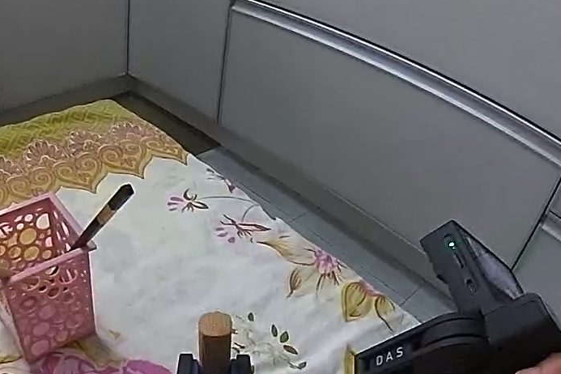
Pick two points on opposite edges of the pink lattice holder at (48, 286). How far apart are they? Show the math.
Actual size ≈ 11.7 cm
Edge pixels: (19, 205), (70, 341)
Apparent size = √((70 − 19)² + (341 − 205)²) = 145 px
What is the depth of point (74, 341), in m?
0.404
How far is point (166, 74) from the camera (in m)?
1.242
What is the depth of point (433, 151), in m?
0.781
